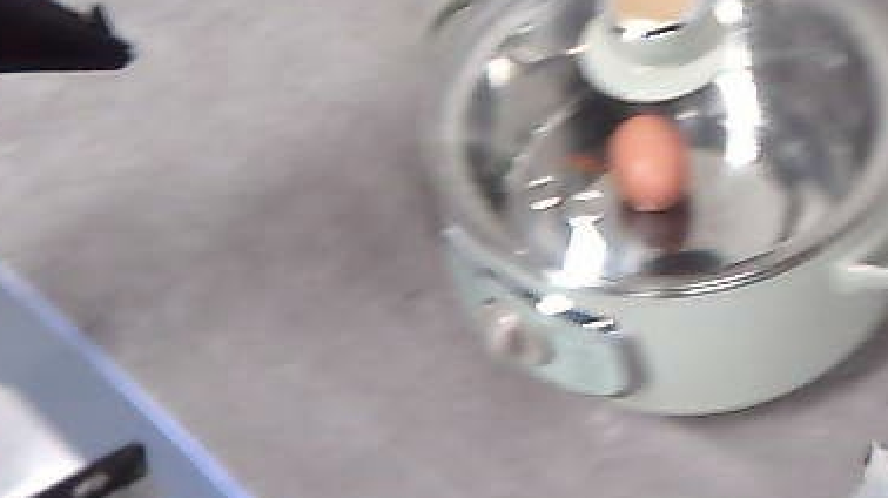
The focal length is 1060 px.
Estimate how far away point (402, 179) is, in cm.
68.5
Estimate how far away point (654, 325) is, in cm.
46.3
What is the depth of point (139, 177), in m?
0.728
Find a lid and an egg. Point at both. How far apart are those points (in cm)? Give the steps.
Lid: pixel (759, 83), depth ~ 57.2 cm
Egg: pixel (644, 151), depth ~ 51.4 cm
Offset in the image plane ~ 8.2 cm
Depth offset = 57.2 - 51.4 = 5.8 cm
Distance = sqrt(offset in the image plane**2 + depth offset**2) = sqrt(8.2**2 + 5.8**2) = 10.0 cm
